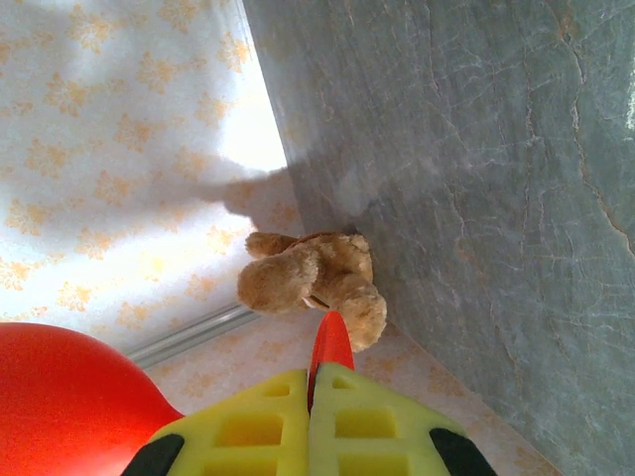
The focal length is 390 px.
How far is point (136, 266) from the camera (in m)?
0.66
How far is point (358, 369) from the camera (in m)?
0.57
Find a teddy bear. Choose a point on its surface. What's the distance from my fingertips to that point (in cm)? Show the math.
Where the fingertips would meet: pixel (317, 383), depth ≈ 9.4 cm
Teddy bear: pixel (320, 270), depth ≈ 47.1 cm
Forward = object depth − fingertip depth = 47.1 − 9.4 = 37.7 cm
Right of the fingertips ≈ 0.9 cm
Down from the fingertips ≈ 0.3 cm
Distance = √(forward² + right² + down²) = √(37.7² + 0.9² + 0.3²) = 37.7 cm
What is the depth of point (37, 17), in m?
0.51
